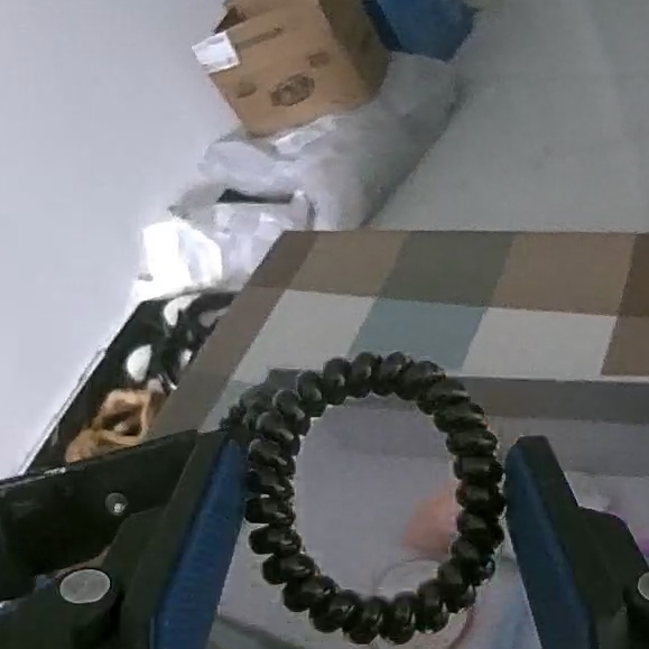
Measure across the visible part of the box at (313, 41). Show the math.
Physical span ≈ 28.7 cm
Opposite edges: (219, 89), (366, 15)
Span in the image = √((366 - 219)² + (89 - 15)²) = 165 px
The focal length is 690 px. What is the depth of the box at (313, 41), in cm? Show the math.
Depth = focal length × physical span / span in the image = 690 × 28.7 / 165 = 120.0 cm
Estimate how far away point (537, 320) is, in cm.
30.0
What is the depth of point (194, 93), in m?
1.222
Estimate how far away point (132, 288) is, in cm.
116.1
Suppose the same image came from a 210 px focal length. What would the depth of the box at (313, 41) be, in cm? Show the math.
Depth = focal length × physical span / span in the image = 210 × 28.7 / 165 = 36.5 cm
